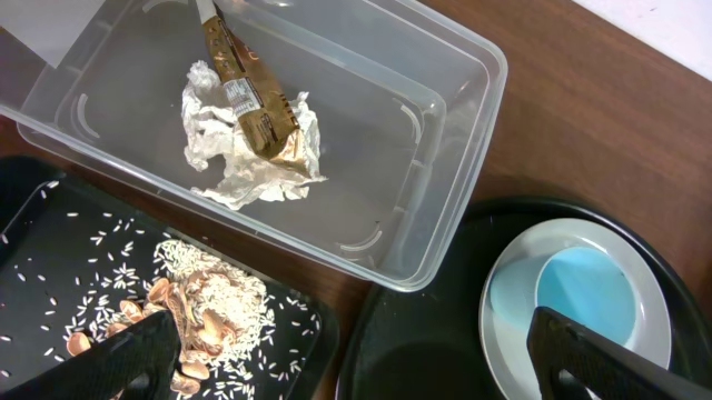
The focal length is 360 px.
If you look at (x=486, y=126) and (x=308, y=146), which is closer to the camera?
(x=486, y=126)

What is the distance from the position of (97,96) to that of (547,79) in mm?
438

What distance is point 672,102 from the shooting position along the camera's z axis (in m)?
0.417

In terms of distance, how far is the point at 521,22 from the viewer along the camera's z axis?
39.9cm

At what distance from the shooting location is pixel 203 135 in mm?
271

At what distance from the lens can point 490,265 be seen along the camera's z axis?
13.18 inches

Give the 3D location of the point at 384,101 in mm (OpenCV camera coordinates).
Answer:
(26, -95, 345)

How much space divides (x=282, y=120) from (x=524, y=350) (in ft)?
0.948

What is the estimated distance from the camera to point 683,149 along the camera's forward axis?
1.335 ft

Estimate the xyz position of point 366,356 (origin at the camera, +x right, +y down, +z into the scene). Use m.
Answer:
(0.008, 0.130, 0.301)

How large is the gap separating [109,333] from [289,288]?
0.136m

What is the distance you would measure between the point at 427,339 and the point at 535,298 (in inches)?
4.01

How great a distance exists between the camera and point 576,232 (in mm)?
340

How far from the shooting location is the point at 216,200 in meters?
0.245

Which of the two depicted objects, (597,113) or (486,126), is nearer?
(486,126)

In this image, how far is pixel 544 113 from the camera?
1.252ft

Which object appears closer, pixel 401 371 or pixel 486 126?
pixel 486 126
